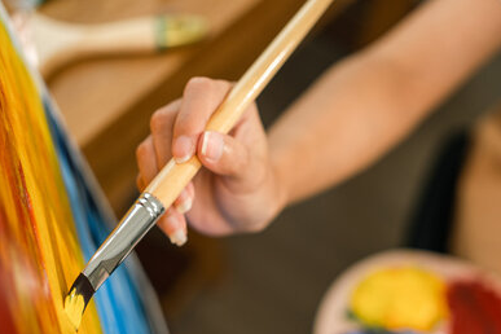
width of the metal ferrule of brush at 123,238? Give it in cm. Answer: 1.1 centimeters
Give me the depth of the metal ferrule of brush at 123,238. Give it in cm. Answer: 44.3 centimeters
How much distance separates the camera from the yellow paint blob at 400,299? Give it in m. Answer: 0.718 meters
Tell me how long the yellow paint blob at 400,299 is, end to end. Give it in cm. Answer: 6.7 centimeters
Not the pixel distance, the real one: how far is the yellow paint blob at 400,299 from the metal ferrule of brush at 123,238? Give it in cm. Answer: 31.3 centimeters
